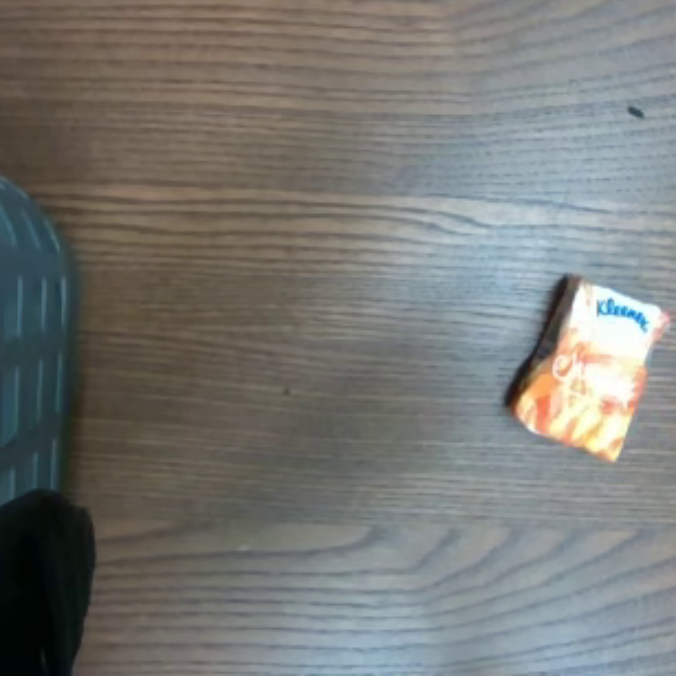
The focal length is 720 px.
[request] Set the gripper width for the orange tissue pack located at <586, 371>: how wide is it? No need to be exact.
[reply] 5 centimetres
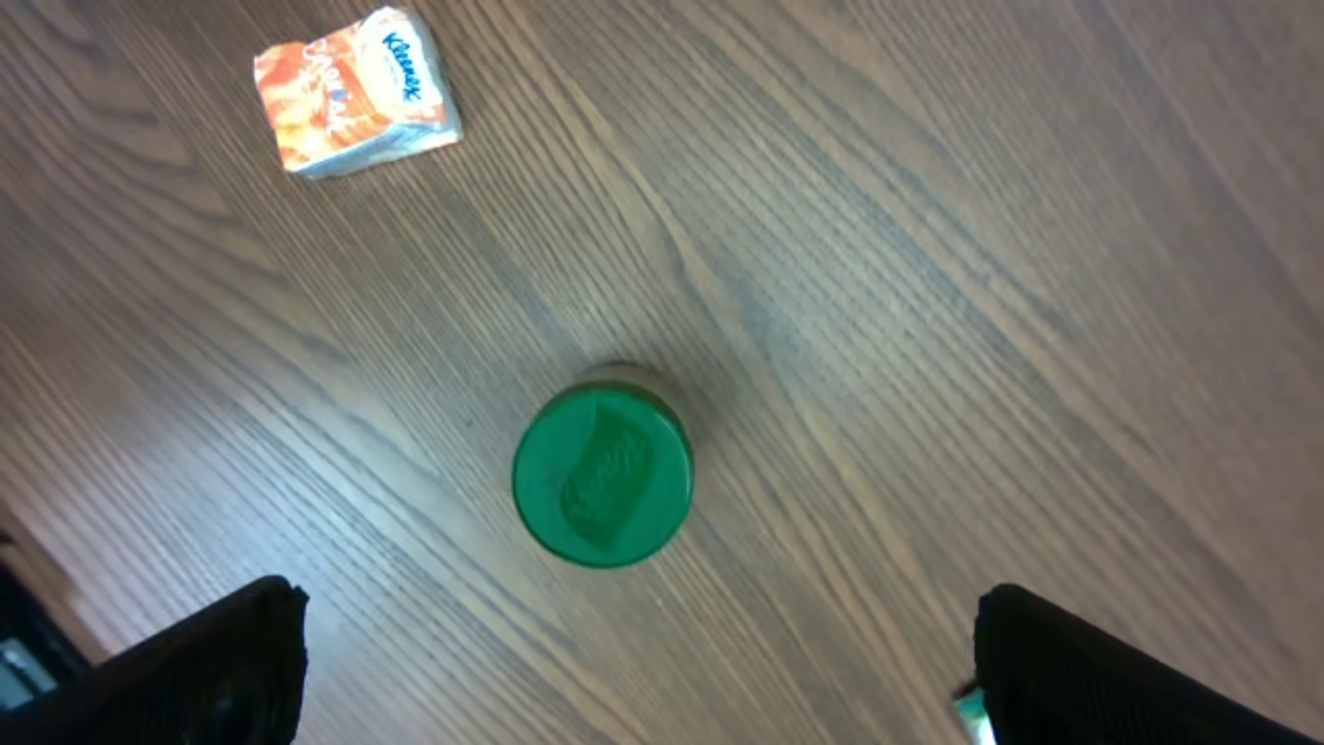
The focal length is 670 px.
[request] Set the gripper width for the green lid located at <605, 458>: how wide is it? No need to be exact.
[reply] 6 centimetres
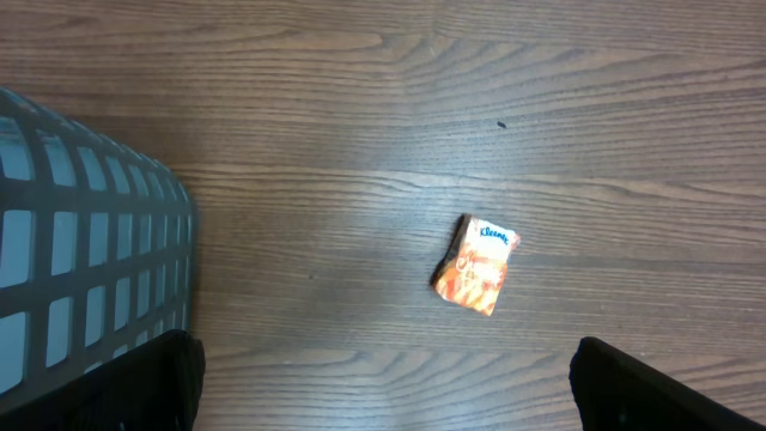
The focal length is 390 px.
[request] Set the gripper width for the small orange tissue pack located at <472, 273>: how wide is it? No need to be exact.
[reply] 5 centimetres
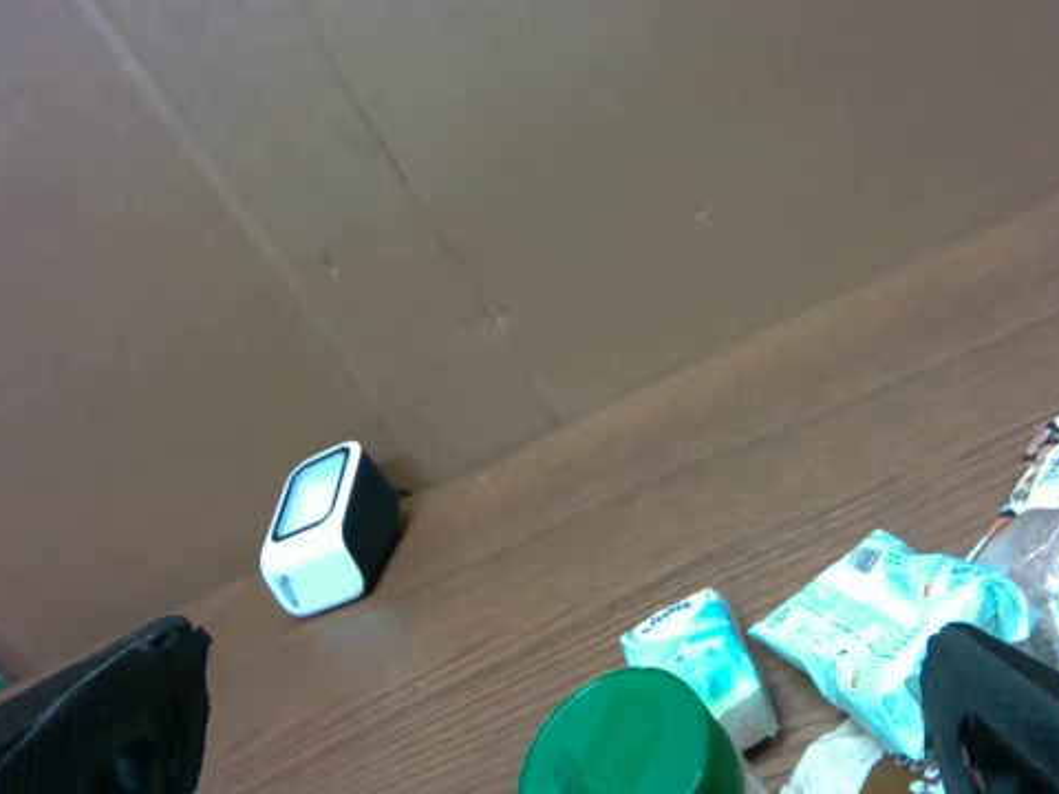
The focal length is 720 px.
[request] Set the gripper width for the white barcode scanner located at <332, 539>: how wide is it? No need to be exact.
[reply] 12 centimetres
